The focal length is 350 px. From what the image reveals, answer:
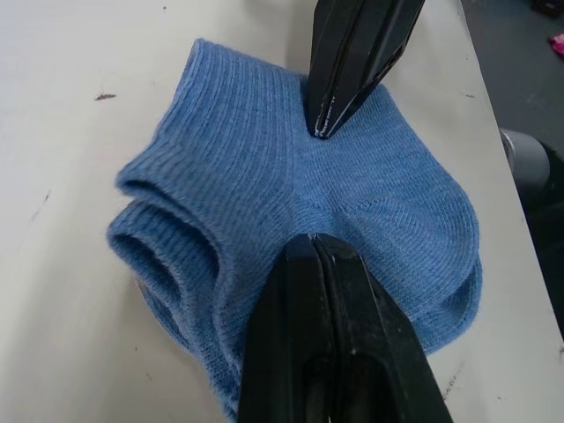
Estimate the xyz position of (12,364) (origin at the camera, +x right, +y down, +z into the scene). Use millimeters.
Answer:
(-66, 38, 84)

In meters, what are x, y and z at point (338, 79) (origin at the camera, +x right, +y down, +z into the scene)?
(0.018, -0.043, 0.114)

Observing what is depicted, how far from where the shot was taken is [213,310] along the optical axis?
7.4 centimetres

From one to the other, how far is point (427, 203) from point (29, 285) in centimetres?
11.6

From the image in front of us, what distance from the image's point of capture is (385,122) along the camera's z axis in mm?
125

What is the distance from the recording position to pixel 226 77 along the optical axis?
11.1 cm

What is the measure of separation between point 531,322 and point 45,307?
0.463 feet

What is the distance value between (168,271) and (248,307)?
1.8 centimetres

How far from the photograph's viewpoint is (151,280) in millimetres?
73

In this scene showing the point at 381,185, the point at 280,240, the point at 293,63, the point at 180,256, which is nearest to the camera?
the point at 180,256

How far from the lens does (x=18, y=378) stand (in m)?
0.083

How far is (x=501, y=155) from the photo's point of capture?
14.1cm

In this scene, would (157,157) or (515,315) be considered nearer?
(157,157)

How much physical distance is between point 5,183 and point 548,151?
37.8 centimetres

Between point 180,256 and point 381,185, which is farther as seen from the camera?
point 381,185

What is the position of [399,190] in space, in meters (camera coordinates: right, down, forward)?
(0.037, -0.006, 0.111)

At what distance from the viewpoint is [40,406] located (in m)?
0.081

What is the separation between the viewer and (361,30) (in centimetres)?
11.4

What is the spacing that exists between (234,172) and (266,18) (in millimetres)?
107

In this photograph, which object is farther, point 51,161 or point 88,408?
point 51,161

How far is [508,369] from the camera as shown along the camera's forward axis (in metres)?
0.098

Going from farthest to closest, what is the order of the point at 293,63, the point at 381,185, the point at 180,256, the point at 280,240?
the point at 293,63, the point at 381,185, the point at 280,240, the point at 180,256

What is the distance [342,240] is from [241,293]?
37mm
